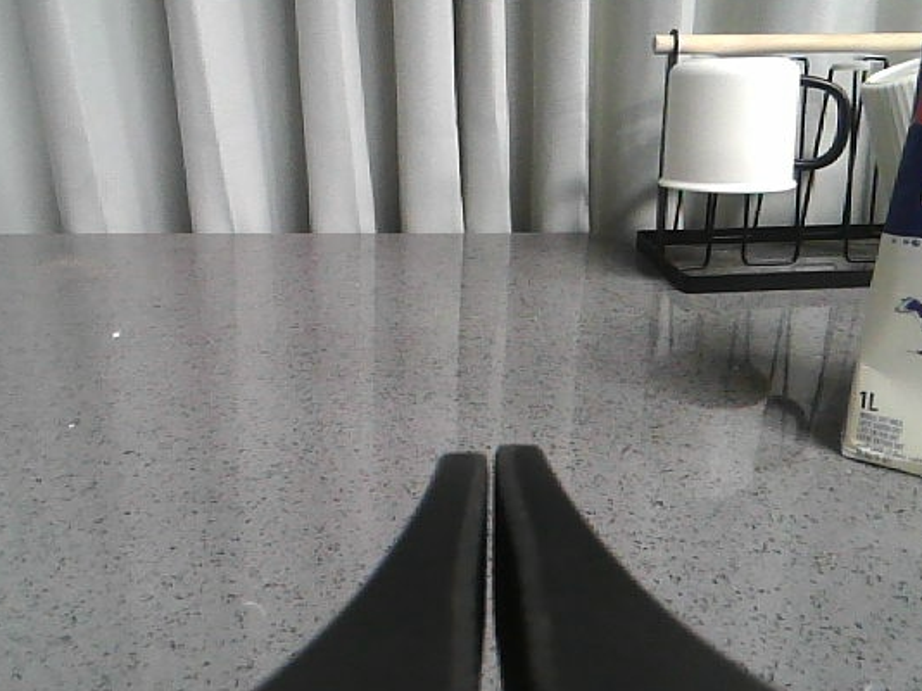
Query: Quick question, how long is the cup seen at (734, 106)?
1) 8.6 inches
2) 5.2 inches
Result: 2
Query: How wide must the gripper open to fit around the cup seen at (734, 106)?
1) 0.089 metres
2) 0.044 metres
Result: 1
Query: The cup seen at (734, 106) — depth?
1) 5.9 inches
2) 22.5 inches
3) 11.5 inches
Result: 2
